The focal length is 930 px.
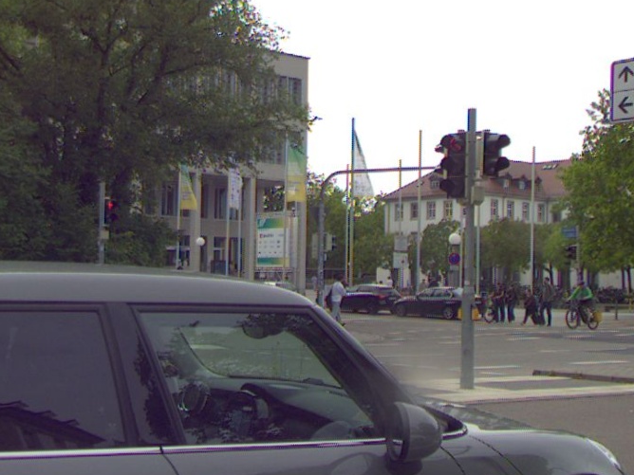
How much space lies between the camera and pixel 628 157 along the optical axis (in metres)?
45.3

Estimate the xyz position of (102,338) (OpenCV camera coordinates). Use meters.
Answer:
(-0.57, 0.26, 2.40)

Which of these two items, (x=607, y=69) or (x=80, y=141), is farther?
(x=80, y=141)

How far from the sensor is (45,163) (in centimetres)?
3289

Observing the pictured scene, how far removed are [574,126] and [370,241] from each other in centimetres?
3048

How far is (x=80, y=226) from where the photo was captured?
91.5 ft

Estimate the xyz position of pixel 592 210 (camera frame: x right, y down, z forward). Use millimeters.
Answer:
(11737, -1145, 43680)

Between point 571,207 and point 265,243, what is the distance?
19.4 m

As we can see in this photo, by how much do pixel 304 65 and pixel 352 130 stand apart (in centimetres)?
2803

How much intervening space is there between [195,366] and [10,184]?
950 inches

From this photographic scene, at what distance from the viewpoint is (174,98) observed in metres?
36.8

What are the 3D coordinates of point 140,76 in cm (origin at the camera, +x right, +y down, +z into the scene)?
(-686, -599, 3555)

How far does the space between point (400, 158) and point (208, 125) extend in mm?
7361

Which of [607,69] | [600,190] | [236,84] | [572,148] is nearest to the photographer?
[607,69]

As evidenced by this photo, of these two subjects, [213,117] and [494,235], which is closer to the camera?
[213,117]

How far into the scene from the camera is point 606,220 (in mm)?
43626

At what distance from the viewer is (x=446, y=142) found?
39.9 feet

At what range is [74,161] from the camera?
3397 cm

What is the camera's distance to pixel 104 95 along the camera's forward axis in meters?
35.8

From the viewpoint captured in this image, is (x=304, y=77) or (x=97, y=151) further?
(x=304, y=77)

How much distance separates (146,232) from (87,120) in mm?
4742

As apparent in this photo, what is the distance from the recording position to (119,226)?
3368cm

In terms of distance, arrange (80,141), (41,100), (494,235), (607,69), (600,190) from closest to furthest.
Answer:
(607,69) < (41,100) < (80,141) < (600,190) < (494,235)
